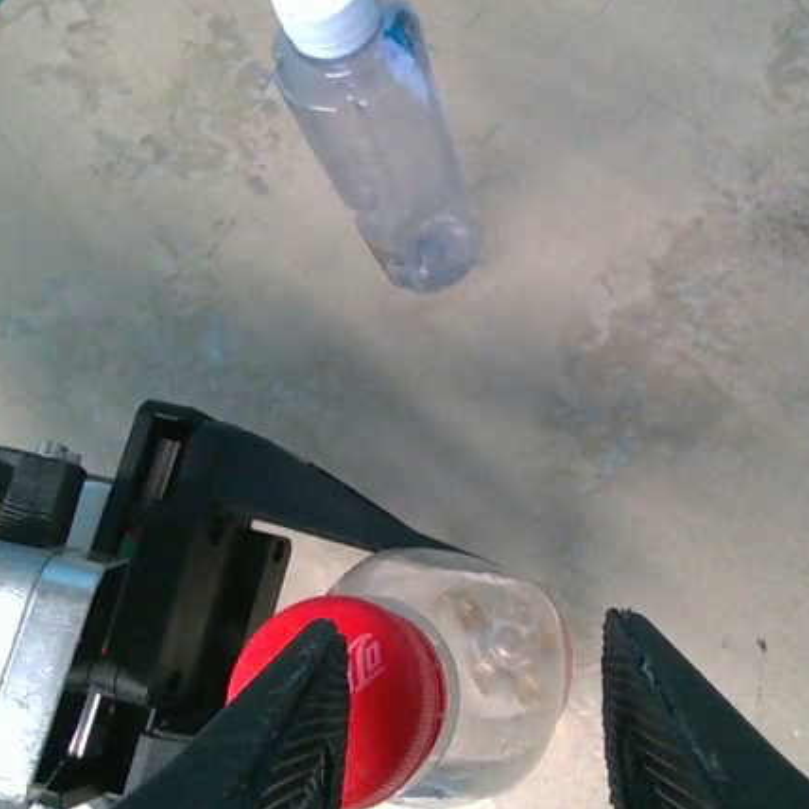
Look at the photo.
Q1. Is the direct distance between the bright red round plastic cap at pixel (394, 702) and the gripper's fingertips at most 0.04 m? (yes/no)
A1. yes

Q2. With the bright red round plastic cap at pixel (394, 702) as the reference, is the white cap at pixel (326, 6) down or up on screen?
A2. up

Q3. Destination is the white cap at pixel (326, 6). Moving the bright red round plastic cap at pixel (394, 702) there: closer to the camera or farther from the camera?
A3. farther

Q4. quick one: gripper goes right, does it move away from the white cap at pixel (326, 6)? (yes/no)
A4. yes

